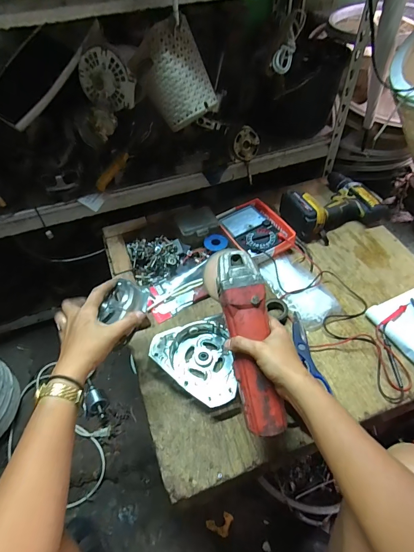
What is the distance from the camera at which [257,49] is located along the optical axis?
91.7 centimetres

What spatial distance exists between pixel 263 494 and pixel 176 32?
912 millimetres

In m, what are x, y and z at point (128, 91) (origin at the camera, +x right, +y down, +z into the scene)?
(-0.169, -0.398, 0.720)

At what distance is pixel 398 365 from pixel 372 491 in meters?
0.32

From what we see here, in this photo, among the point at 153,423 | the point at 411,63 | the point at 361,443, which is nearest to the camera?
the point at 361,443

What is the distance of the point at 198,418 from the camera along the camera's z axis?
549mm

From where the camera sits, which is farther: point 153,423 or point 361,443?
point 153,423

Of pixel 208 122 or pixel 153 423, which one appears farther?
pixel 208 122

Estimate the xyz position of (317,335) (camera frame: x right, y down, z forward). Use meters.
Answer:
(0.212, 0.113, 0.640)

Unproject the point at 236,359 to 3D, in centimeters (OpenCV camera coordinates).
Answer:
(4.2, 11.7, 46.9)

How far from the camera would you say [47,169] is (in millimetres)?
739

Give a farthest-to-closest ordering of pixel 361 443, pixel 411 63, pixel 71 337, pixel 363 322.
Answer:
pixel 411 63 > pixel 363 322 > pixel 71 337 > pixel 361 443

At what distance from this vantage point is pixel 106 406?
871mm

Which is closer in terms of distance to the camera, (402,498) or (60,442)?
(402,498)

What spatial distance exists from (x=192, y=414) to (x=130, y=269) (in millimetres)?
327

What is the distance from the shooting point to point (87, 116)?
717mm

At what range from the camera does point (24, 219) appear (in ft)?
2.54

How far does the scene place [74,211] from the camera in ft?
2.62

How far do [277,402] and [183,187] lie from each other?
0.58 metres

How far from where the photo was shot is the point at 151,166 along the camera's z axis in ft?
2.74

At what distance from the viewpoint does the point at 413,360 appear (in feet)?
1.91

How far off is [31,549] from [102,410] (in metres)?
0.57

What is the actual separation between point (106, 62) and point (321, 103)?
535 mm
